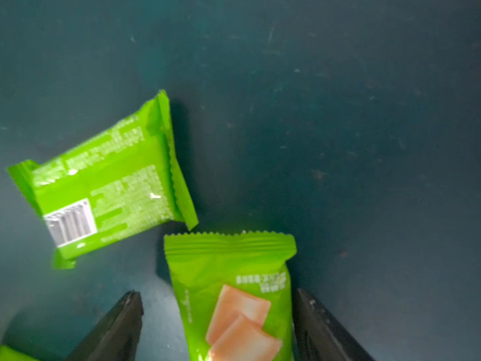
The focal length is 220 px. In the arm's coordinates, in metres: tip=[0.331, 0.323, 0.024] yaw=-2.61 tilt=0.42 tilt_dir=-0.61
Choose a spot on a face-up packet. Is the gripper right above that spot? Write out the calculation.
Face-up packet: at (232, 313)
Spot straight below the gripper: (212, 307)
Offset right in the image ≈ 0.010 m
Offset up in the image ≈ 0.007 m, after correcting for the viewing angle (in raw pixels, the point is below the landing spot)
Image right, in the arm's axes = (cos(yaw), sin(yaw)) = (cos(-2.61), sin(-2.61)) = (-0.862, -0.507)
Image up, in the arm's axes = (-sin(yaw), cos(yaw)) = (0.507, -0.862)
Move = offset right * image right + offset up * image up = 0.010 * (-0.862, -0.507) + 0.007 * (0.507, -0.862) = (-0.005, -0.011) m
Target = tip + move = (0.331, 0.323) + (-0.005, -0.011) = (0.326, 0.312) m
Length of the move = sqrt((-0.005)^2 + (-0.011)^2) = 0.012 m
Lined up (within 0.02 m)? 0.012 < 0.02, so yes
